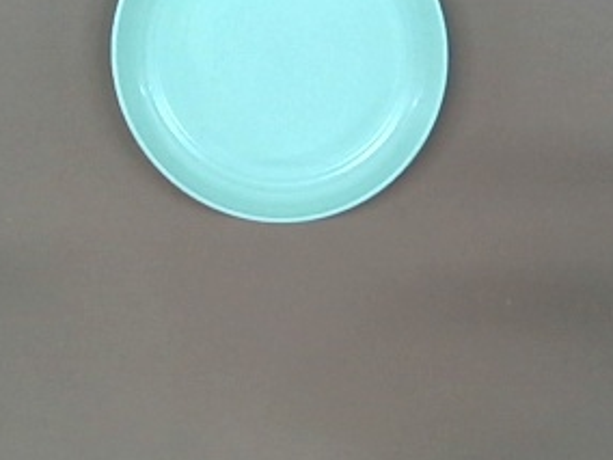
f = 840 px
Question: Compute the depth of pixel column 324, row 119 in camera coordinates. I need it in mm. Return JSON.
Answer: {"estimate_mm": 523}

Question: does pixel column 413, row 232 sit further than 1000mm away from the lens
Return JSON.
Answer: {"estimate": false}

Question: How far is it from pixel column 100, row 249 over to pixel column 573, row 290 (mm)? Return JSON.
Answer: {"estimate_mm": 319}

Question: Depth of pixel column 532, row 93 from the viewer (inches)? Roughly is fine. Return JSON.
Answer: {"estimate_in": 21}

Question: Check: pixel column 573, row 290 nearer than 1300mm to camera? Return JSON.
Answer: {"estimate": true}

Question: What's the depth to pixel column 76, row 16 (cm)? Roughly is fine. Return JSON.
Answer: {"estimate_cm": 51}

